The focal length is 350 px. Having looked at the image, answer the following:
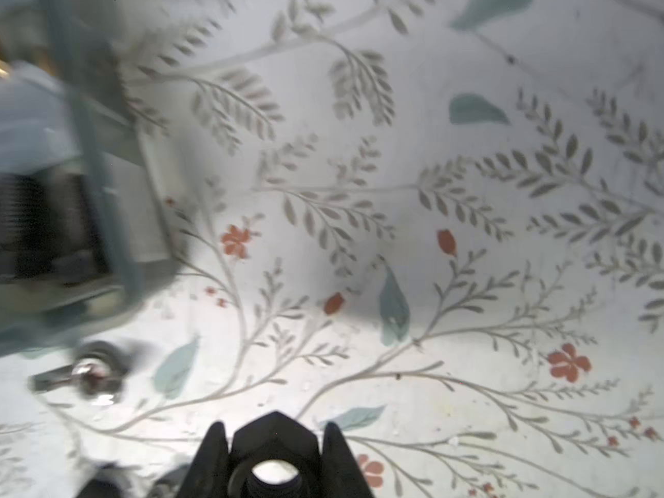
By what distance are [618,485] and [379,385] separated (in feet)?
0.318

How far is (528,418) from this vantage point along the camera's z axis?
0.152 m

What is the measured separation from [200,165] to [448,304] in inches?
4.52

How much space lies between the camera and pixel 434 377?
0.149 metres

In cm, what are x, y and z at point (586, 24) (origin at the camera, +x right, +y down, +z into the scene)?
(9.2, -7.7, 14.4)

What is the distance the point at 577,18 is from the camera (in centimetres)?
14.4

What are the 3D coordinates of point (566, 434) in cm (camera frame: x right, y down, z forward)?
(9.0, 6.8, 15.3)

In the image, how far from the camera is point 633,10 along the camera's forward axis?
144mm

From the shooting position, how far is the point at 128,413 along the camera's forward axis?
14.3cm

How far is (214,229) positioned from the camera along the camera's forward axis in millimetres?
140

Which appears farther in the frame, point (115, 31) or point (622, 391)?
point (622, 391)

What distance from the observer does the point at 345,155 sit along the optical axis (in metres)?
0.142

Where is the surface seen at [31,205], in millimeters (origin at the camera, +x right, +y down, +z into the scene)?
(-123, -17, 123)

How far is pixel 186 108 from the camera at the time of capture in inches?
5.38

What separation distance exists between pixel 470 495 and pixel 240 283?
12.5 centimetres

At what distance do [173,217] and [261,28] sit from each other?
0.265ft

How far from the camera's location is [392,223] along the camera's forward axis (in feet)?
0.474

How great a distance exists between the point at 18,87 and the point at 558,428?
21.4 cm
